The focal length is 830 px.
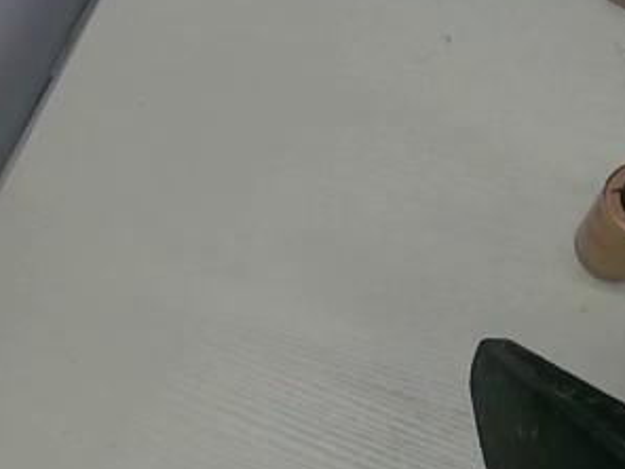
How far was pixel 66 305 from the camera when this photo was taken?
394 mm

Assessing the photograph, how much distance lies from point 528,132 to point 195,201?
0.552 ft

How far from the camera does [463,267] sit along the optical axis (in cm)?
39.0

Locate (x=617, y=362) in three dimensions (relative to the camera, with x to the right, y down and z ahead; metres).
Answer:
(0.133, 0.056, 0.368)

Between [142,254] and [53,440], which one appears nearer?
[53,440]

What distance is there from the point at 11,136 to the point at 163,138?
0.10 metres

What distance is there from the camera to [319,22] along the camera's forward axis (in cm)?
44.9

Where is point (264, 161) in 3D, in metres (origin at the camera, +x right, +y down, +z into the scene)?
(-0.024, -0.037, 0.418)

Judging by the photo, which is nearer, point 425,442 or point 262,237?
point 425,442

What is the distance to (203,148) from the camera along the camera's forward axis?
0.42 metres

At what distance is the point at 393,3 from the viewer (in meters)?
0.45

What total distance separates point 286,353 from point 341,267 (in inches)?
1.93

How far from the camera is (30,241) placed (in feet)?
1.34

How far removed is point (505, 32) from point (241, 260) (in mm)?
183

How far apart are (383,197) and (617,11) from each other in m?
0.16

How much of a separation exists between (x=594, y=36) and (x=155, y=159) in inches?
9.20

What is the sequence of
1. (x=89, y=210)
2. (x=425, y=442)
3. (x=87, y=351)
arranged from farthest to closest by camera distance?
(x=89, y=210) → (x=87, y=351) → (x=425, y=442)

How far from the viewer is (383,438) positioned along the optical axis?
361 mm

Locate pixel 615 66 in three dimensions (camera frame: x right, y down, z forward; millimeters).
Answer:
(152, -84, 426)

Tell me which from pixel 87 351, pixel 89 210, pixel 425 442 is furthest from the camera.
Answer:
pixel 89 210

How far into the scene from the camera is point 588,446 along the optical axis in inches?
3.95

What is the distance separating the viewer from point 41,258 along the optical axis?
1.329 ft
